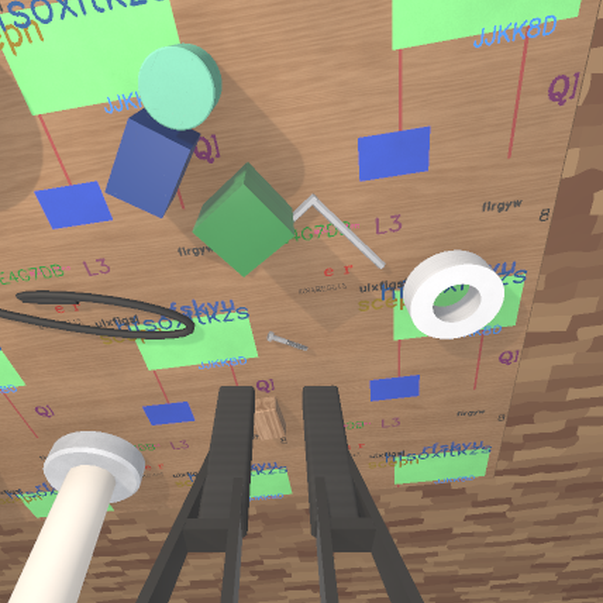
Looking through the camera, the cylinder at (179, 85) is about eighteen centimetres away.
Between the hex key at (338, 227) and the bolt at (285, 341), the lens is nearest to the hex key.
The distance of pixel (441, 520) from the hex key at (338, 227) is about two hundred ten centimetres.
As far as I can tell, pixel (441, 520) is one hundred ninety-seven centimetres from the camera.
Measured from the camera, the farther of pixel (564, 475) and the block at (245, 220) is pixel (564, 475).
